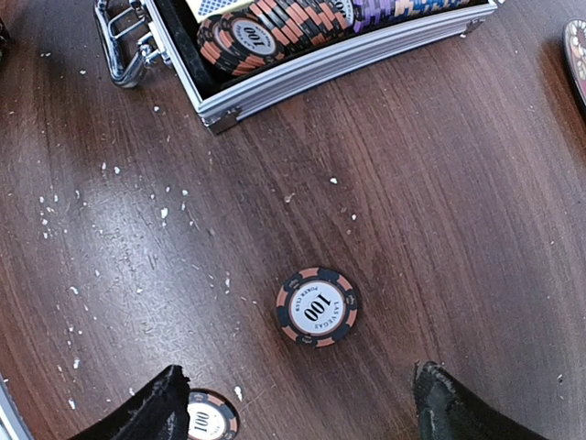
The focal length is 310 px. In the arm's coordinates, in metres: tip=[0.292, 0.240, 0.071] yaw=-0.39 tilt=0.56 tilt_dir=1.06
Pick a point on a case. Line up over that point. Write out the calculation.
Case: at (222, 100)
Going straight down, the gripper lands at: (294, 343)
Offset right in the image: about -0.031 m
Offset up in the image: about 0.109 m
Image right, in the arm's axes = (cos(yaw), sin(yaw)) = (cos(-0.39), sin(-0.39)) = (0.925, -0.380)
Image up, in the arm's axes = (-sin(yaw), cos(yaw)) = (0.380, 0.925)
Move = offset right * image right + offset up * image up = -0.031 * (0.925, -0.380) + 0.109 * (0.380, 0.925) = (0.013, 0.113) m
New position = tip + move = (0.292, 0.240) + (0.013, 0.113) = (0.305, 0.353) m
Length of the move = sqrt(0.013^2 + 0.113^2) = 0.114 m
Lined up to begin with (within 0.02 m)? 0.114 >= 0.02, so no
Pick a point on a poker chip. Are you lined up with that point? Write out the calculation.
Poker chip: at (316, 300)
Going straight down, the gripper lands at: (294, 343)
Offset right in the image: about 0.011 m
Offset up in the image: about 0.022 m
Image right, in the arm's axes = (cos(yaw), sin(yaw)) = (cos(-0.39), sin(-0.39)) = (0.925, -0.380)
Image up, in the arm's axes = (-sin(yaw), cos(yaw)) = (0.380, 0.925)
Move = offset right * image right + offset up * image up = 0.011 * (0.925, -0.380) + 0.022 * (0.380, 0.925) = (0.019, 0.016) m
New position = tip + move = (0.292, 0.240) + (0.019, 0.016) = (0.311, 0.256) m
Length of the move = sqrt(0.019^2 + 0.016^2) = 0.025 m
Lined up (within 0.02 m)? 0.025 >= 0.02, so no
